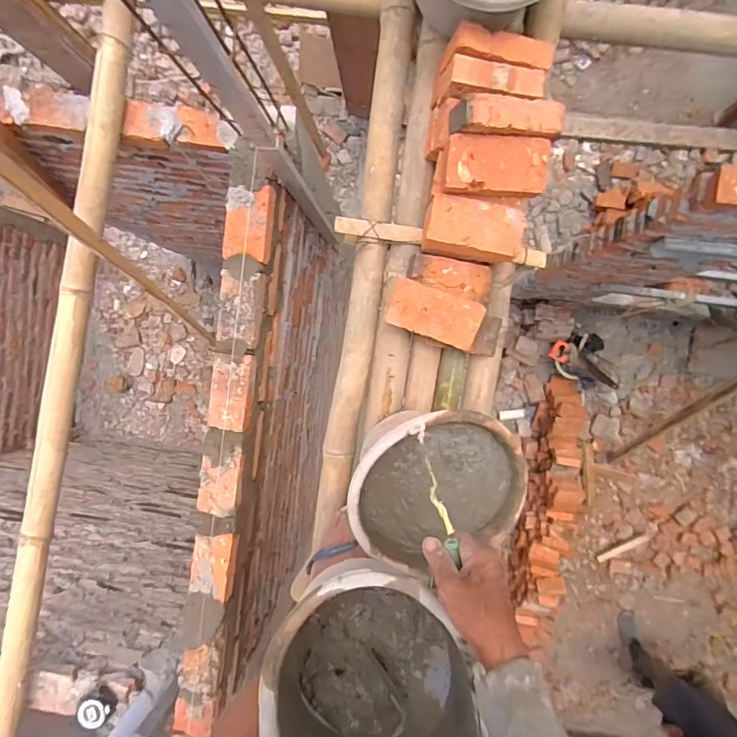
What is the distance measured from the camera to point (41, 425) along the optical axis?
40.67 inches

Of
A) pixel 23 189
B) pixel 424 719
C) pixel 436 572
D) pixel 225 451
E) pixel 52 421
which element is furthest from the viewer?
pixel 52 421

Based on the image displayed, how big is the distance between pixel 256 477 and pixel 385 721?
1.871ft

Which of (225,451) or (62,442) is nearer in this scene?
(225,451)

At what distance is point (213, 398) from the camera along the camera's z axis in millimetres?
908

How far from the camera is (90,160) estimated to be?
99.9 cm

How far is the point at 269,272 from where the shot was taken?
3.133 feet

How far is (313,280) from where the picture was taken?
149.7cm

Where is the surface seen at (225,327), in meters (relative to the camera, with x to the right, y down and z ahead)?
(-0.286, -0.083, 0.906)

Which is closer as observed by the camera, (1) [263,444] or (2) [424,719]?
(2) [424,719]

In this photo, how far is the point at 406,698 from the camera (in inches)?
22.88

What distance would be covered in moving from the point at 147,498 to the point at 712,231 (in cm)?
279.7

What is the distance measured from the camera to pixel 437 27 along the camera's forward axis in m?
0.834

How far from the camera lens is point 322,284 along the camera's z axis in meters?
1.658

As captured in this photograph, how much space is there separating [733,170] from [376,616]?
1189mm

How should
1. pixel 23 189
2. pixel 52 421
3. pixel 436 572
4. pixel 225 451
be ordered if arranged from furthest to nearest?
pixel 52 421 > pixel 225 451 > pixel 23 189 > pixel 436 572

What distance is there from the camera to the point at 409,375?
0.908 metres

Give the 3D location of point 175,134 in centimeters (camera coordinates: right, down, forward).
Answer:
(-45.0, -54.6, 105.6)

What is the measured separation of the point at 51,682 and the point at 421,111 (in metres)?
1.622

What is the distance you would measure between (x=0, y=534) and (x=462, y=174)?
7.601 feet

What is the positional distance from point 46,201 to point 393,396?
67.7cm

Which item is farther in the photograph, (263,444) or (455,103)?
(263,444)

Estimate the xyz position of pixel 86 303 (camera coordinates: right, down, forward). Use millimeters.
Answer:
(-648, -149, 1040)
